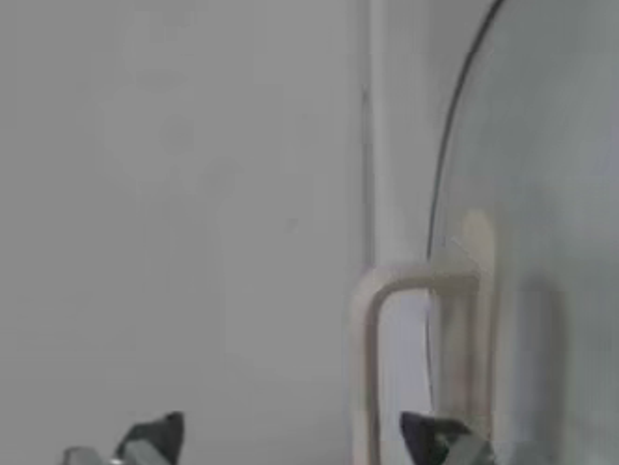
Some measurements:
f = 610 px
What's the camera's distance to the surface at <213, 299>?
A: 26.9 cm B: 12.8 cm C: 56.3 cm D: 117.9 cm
C
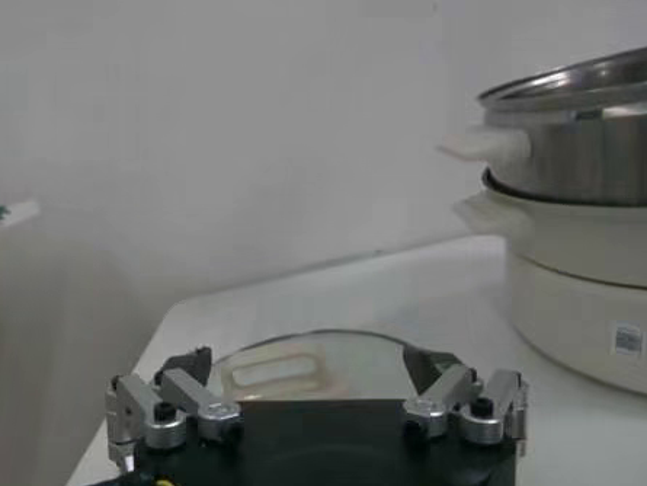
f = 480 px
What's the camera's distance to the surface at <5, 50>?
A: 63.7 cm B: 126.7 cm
A
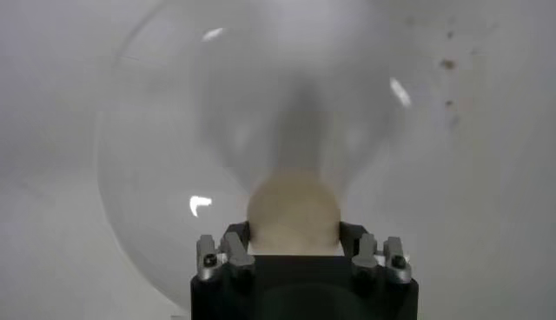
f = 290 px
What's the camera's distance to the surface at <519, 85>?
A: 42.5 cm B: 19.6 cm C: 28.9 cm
C
